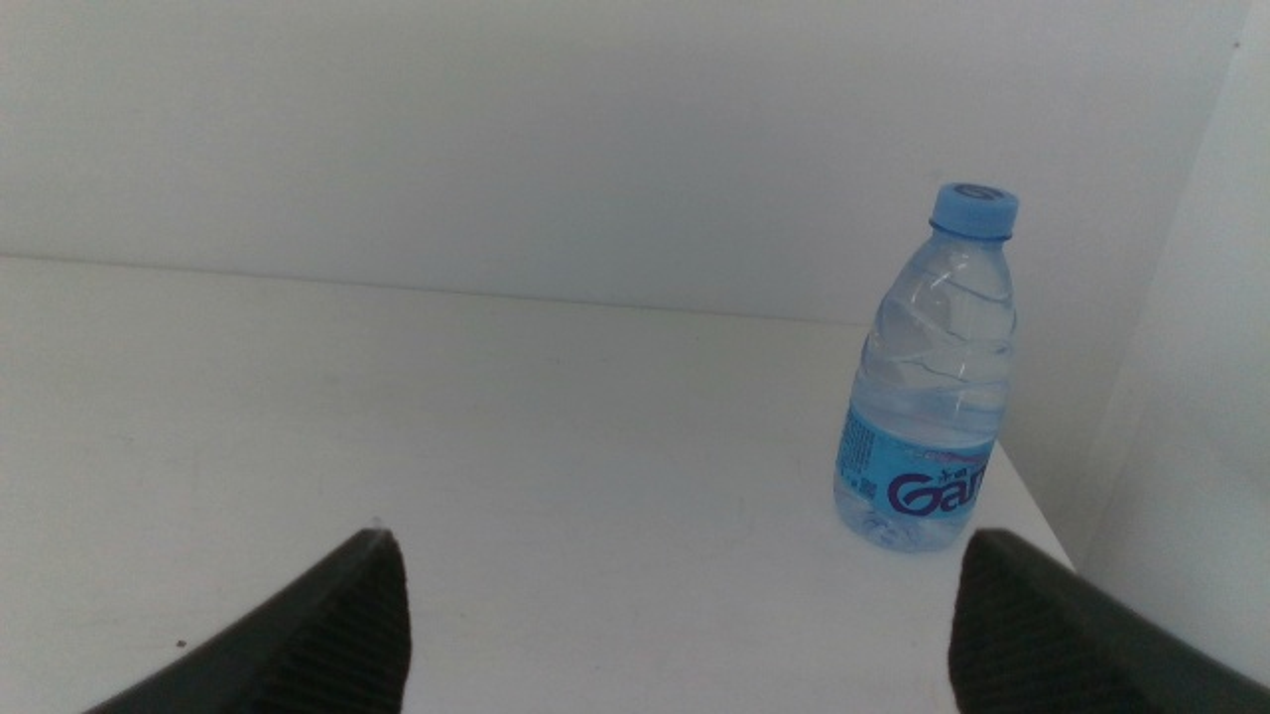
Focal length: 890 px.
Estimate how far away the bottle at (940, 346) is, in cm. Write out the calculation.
Actual span ≈ 16.4 cm
Edge pixels: (893, 549), (977, 188)
Apparent span = √((977 − 893)² + (549 − 188)²) = 371 px
Depth = focal length × actual span ÷ apparent span = 890 × 16.4 ÷ 371 = 39.3 cm
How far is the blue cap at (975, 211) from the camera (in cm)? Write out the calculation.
Actual span ≈ 2.8 cm
Edge pixels: (937, 202), (1012, 220)
Apparent span = √((1012 − 937)² + (220 − 202)²) = 77 px
Depth = focal length × actual span ÷ apparent span = 890 × 2.8 ÷ 77 = 32.4 cm
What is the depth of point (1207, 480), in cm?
51.6
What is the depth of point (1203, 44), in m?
0.532
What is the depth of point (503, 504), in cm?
42.3
